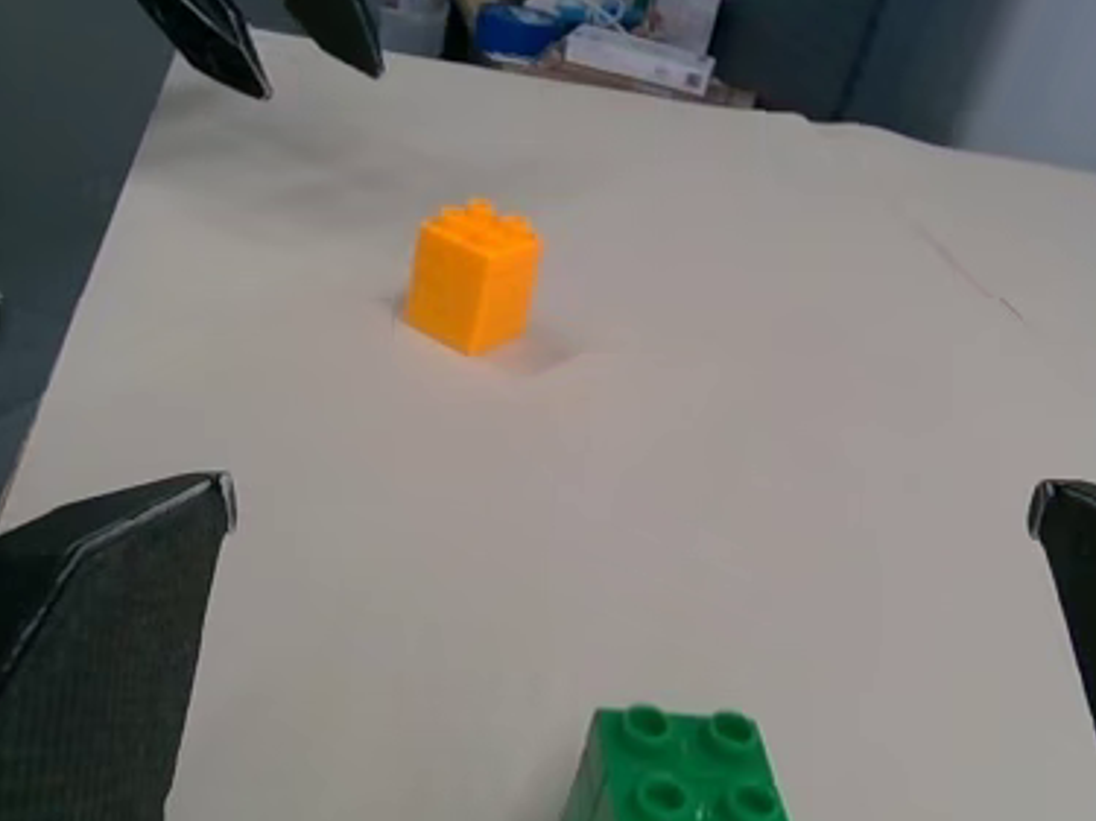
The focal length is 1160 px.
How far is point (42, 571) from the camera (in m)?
0.071
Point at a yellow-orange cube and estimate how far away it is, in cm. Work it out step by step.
Pixel: (477, 261)
Opposite edges: (461, 348), (486, 198)
Apparent size = sqrt((486 - 461)^2 + (348 - 198)^2) = 152 px
Physical size: about 5.0 cm
Distance = focal length * physical size / apparent size = 1160 * 5.0 / 152 = 38.2 cm
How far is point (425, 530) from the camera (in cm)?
29.5
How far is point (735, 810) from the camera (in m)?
0.187
